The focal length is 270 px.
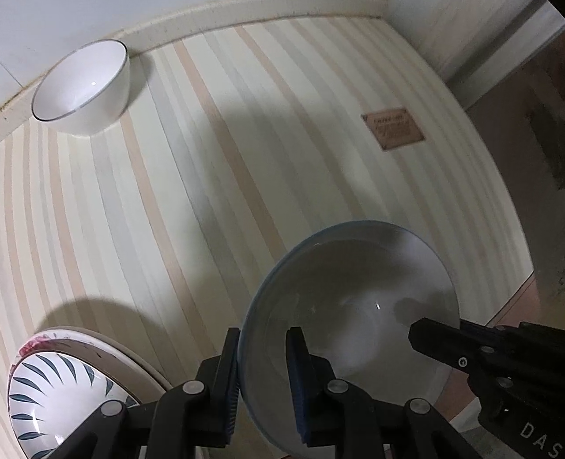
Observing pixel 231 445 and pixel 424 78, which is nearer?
pixel 231 445

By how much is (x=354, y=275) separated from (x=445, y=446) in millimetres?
101

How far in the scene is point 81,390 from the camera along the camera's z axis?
0.481 feet

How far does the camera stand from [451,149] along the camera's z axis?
0.273 meters

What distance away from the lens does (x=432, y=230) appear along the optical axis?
0.798ft

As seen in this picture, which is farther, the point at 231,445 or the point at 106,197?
the point at 106,197

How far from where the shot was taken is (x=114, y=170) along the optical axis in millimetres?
212

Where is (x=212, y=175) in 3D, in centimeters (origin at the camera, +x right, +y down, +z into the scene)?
(-5.8, -4.6, 22.2)

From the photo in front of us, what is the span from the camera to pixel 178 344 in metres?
0.189

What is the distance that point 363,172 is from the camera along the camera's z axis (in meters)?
0.243

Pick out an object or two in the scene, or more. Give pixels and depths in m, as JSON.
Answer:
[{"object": "striped tablecloth", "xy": [172, 185], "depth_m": 0.216}, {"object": "brown label", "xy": [392, 130], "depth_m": 0.262}, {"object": "plate", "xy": [119, 352], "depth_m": 0.150}, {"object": "leaf-patterned bowl", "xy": [48, 388], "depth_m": 0.138}]

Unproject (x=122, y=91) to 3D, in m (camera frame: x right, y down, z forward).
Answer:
(-0.146, -0.138, 0.202)

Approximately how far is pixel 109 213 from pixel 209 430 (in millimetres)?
210

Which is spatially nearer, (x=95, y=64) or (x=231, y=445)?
(x=231, y=445)

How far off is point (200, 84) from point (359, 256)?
230mm

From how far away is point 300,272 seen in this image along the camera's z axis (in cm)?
13.5

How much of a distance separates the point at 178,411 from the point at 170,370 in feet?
0.511

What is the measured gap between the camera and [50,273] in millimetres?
183
